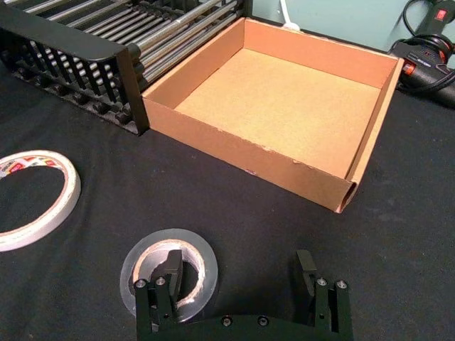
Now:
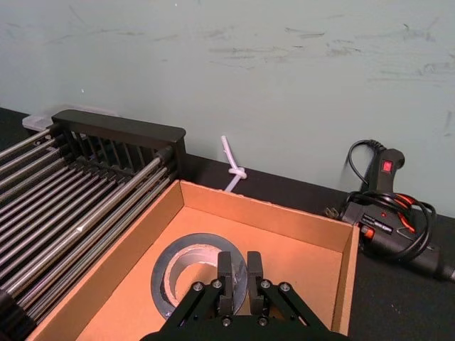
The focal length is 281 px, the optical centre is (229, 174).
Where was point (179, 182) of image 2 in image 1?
[244, 19]
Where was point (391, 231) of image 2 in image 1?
[430, 66]
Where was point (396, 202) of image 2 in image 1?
[441, 43]
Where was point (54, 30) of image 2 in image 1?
out of view
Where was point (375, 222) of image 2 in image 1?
[418, 58]
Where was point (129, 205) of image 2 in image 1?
[209, 21]
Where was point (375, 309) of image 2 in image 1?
[403, 122]
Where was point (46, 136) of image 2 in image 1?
out of view
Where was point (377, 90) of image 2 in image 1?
out of view
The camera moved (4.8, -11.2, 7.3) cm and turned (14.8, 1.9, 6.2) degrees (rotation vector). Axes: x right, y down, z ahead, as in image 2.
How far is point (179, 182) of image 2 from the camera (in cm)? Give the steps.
In image 1: (244, 19)
Lens distortion: small
With the camera's turn undone = (244, 19) rotated by (-14.8, -1.9, -6.2) degrees = (222, 103)
Disparity in y = 103 - 182 = -79 px
Pixels from centre = 103 - 174 = -71 px
Depth = (focal length * move down - pixels from centre * move ahead) / disparity = (281 * (-11.2) - (-71) * 7.3) / (-79) = (-3147.2 - (-518.3)) / (-79) = -2628.9 / (-79) = 33.3 cm
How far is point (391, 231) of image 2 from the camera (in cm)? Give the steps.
In image 1: (430, 66)
Lens distortion: small
With the camera's turn undone = (430, 66) rotated by (-14.8, -1.9, -6.2) degrees = (395, 126)
Disparity in y = 126 - 231 = -105 px
Pixels from centre = 126 - 174 = -48 px
Depth = (focal length * move down - pixels from centre * move ahead) / disparity = (281 * (-11.2) - (-48) * 7.3) / (-105) = (-3147.2 - (-350.4)) / (-105) = -2796.8 / (-105) = 26.6 cm
